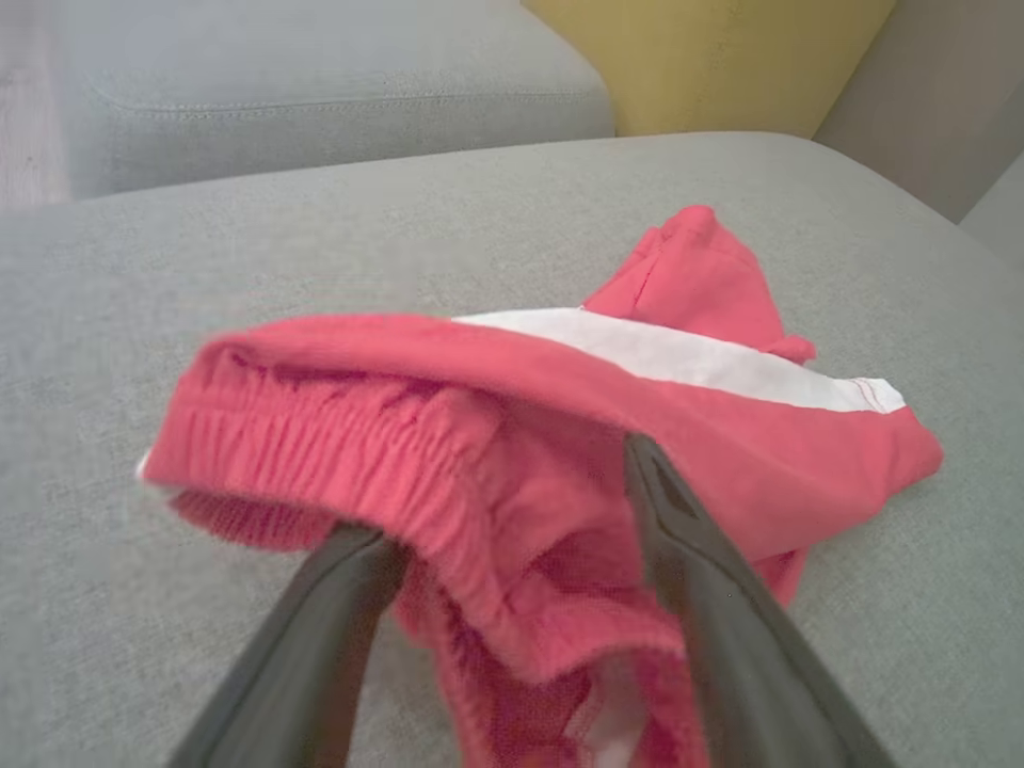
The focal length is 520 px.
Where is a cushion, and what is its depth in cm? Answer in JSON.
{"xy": [213, 89], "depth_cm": 42.0}
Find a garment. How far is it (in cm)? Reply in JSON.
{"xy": [431, 428], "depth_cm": 9.6}
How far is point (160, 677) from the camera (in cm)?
13.6
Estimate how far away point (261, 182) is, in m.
0.295
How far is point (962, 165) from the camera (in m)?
0.677
